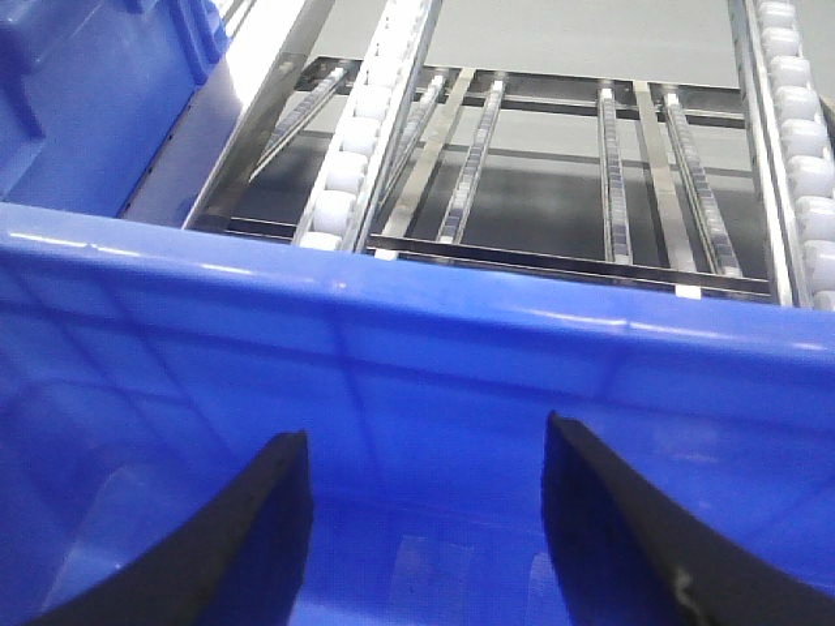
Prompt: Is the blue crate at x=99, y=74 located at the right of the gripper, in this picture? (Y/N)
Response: N.

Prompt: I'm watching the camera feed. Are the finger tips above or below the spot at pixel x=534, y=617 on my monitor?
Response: Above.

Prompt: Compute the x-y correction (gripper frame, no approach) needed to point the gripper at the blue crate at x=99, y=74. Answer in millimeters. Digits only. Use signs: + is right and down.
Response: (-172, -61)

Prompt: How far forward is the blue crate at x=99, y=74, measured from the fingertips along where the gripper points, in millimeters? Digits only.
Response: 267

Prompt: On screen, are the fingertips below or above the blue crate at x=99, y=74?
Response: Below.

